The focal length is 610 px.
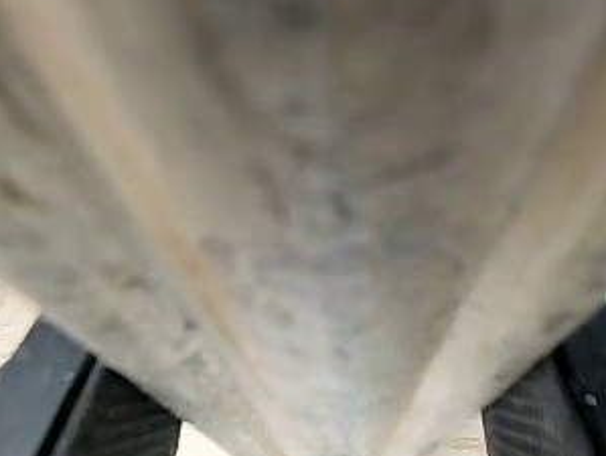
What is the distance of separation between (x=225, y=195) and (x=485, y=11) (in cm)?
2.1

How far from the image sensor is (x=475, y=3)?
0.03 metres

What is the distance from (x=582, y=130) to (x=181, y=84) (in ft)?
0.08

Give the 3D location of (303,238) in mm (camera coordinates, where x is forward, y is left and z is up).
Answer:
(45, 0, -1)

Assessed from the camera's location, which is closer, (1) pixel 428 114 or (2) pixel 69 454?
(1) pixel 428 114

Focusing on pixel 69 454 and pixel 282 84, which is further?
pixel 69 454

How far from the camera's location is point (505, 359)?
64 millimetres

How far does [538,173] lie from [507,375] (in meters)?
0.04

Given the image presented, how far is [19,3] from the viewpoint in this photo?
1.34 inches

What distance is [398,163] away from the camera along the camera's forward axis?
1.52 inches

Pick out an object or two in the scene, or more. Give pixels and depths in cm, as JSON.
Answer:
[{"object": "leg", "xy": [351, 71], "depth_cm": 3.4}]

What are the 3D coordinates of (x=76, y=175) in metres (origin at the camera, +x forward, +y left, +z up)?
(0.043, 0.015, 0.004)

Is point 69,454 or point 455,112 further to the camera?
point 69,454

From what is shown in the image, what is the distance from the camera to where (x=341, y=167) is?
1.53 inches

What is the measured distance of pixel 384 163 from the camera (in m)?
0.04

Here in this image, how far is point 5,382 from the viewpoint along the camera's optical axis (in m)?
0.06

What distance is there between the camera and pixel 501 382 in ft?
0.23
